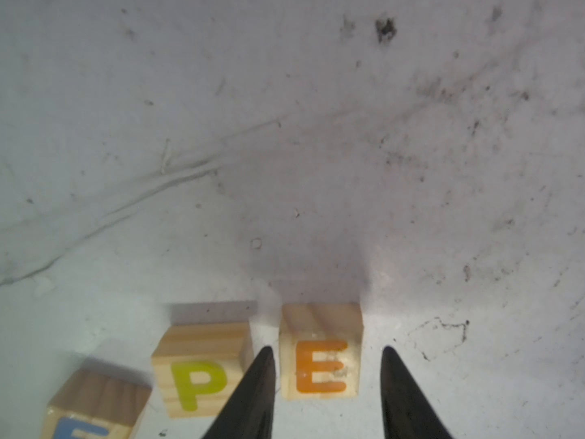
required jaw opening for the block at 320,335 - 2.8 cm
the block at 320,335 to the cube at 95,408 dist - 9.0 cm
